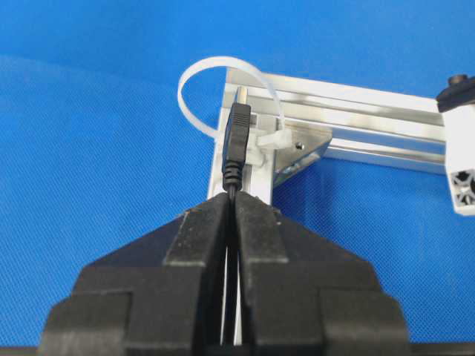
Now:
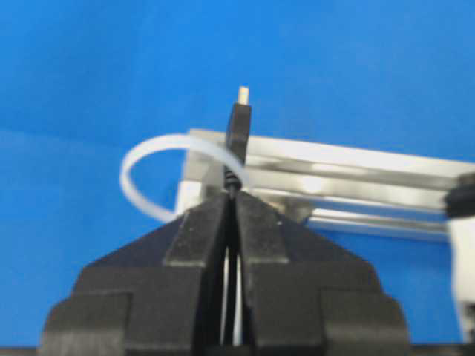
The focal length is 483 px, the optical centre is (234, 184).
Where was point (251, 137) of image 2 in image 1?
[279, 77]
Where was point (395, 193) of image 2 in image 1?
[403, 126]
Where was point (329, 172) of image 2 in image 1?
[346, 107]
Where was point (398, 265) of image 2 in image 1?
[404, 193]
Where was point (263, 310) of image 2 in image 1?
on the gripper
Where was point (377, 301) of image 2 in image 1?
on the gripper
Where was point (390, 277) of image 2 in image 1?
[397, 202]
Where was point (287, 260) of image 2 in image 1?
on the gripper
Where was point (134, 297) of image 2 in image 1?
on the gripper
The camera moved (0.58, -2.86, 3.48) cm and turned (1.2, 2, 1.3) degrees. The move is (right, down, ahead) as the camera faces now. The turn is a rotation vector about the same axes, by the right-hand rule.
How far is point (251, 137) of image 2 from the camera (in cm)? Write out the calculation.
In image 1: (279, 77)
Lens distortion: small
Corrected for the turn = (279, 77) rotated by (-1.2, -2, -1.3) degrees = (260, 87)
Parallax in y = 87 − 137 = -50 px
Pixels from centre = 87 − 184 = -97 px
Depth = (focal length × move down − pixels from centre × move ahead) ÷ parallax = (483 × (-2.86) − (-97) × 3.48) ÷ (-50) = (-1381.38 − (-337.56)) ÷ (-50) = -1043.82 ÷ (-50) = 20.9 cm
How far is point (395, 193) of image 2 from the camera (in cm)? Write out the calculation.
In image 1: (403, 126)
Lens distortion: small
Corrected for the turn = (403, 126) rotated by (-1.2, -2, -1.3) degrees = (383, 133)
Parallax in y = 133 − 193 = -60 px
Pixels from centre = 133 − 184 = -51 px
Depth = (focal length × move down − pixels from centre × move ahead) ÷ parallax = (483 × (-2.86) − (-51) × 3.48) ÷ (-60) = (-1381.38 − (-177.48)) ÷ (-60) = -1203.9 ÷ (-60) = 20.1 cm
